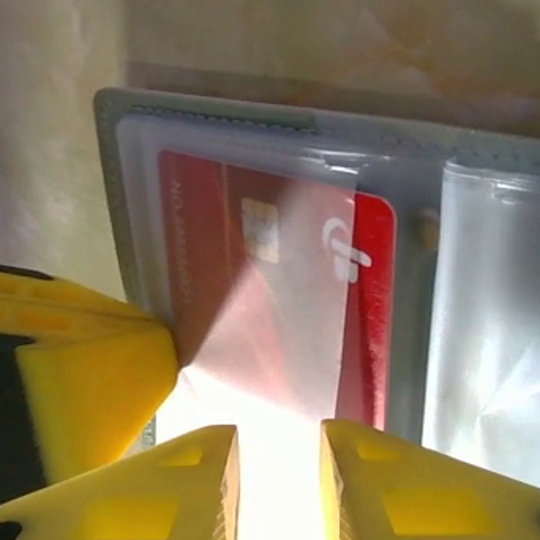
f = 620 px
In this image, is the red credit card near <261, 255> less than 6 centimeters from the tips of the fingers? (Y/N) Y
